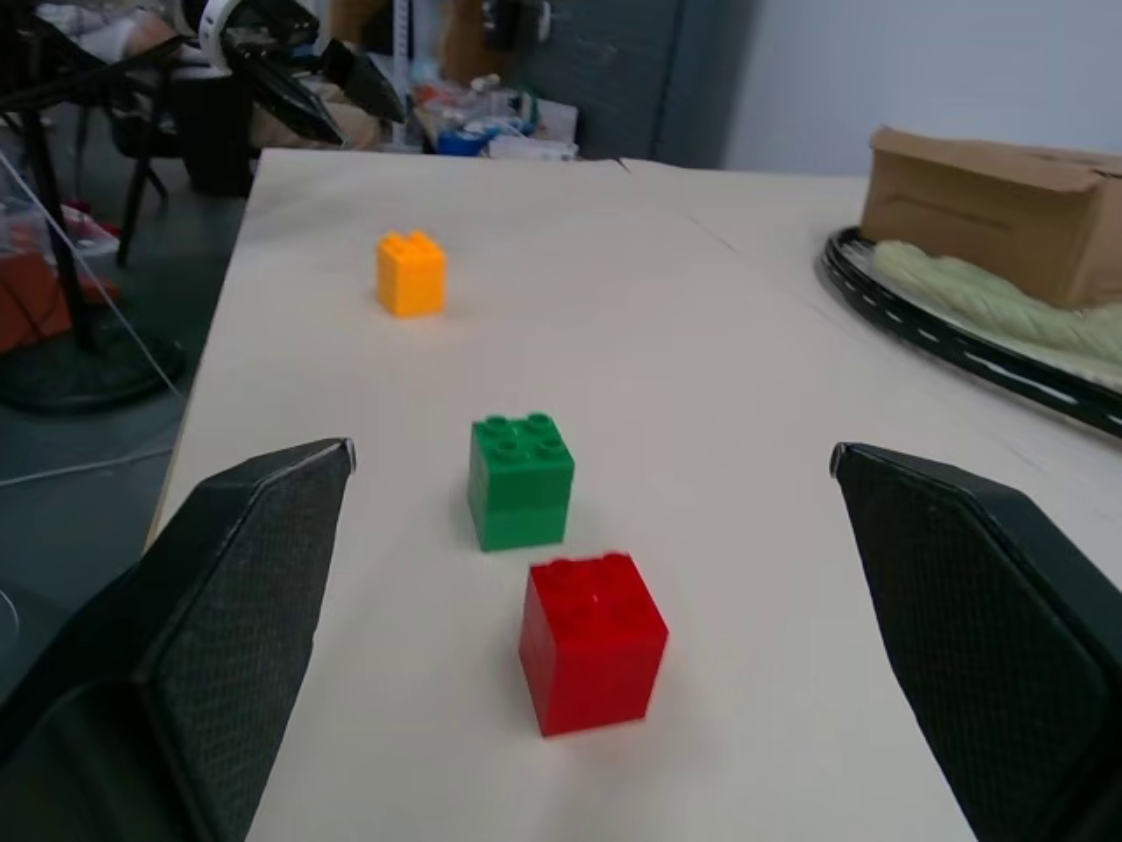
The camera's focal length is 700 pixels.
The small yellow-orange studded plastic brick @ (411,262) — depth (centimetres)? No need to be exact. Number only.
38

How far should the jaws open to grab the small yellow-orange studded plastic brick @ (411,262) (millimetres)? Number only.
38

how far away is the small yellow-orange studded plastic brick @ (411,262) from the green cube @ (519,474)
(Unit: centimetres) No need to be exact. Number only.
20

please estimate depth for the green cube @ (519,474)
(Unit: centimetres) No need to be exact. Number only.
23

